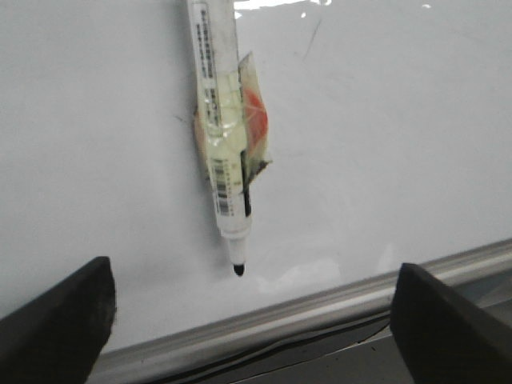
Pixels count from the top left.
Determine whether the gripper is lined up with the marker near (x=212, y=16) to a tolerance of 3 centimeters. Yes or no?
No

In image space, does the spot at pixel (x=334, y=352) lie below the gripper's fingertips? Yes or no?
Yes.

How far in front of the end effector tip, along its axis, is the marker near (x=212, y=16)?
About 0.039 meters, forward only.

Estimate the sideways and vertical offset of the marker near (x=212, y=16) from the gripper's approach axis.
You'd move 0.013 meters left and 0.075 meters up.

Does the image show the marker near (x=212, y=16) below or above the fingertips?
In the image, the marker near (x=212, y=16) is above the fingertips.

